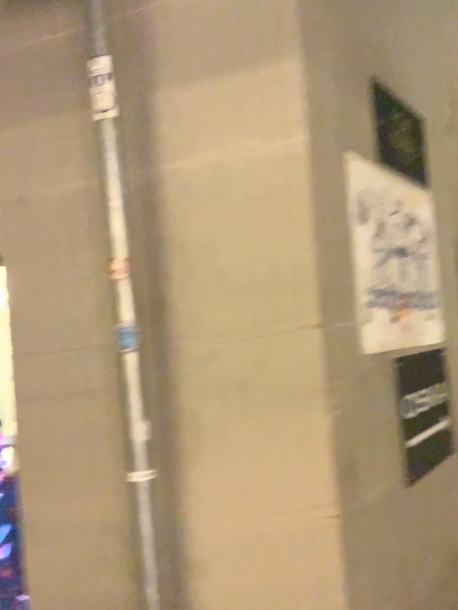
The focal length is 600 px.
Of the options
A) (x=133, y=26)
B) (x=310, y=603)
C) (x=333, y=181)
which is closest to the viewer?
(x=310, y=603)

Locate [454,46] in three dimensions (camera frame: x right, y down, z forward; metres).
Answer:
(0.85, -0.98, 2.28)

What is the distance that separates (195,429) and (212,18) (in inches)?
42.4

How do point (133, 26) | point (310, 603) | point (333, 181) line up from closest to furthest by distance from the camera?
point (310, 603) → point (133, 26) → point (333, 181)

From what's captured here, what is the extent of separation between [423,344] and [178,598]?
957 mm

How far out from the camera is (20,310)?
172 centimetres

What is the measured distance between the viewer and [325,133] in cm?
167

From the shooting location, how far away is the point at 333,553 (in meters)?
1.48

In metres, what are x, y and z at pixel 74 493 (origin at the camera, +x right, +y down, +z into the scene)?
(-0.44, 0.53, 1.70)

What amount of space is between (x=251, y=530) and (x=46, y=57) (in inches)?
57.7

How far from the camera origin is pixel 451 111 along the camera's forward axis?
2.17 meters

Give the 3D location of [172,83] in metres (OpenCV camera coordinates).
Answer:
(-0.15, -0.59, 1.62)

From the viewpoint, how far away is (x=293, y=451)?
151 centimetres

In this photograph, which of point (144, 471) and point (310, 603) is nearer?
point (310, 603)

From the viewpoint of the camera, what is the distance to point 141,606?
1.68 m

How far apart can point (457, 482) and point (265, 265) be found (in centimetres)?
90

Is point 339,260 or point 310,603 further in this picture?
point 339,260

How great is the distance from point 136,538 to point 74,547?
0.58ft

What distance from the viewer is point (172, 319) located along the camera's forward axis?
5.29 ft

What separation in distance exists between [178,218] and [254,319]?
0.34 m

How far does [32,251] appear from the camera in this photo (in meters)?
1.74

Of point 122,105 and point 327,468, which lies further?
point 122,105

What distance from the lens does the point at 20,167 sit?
1765 mm
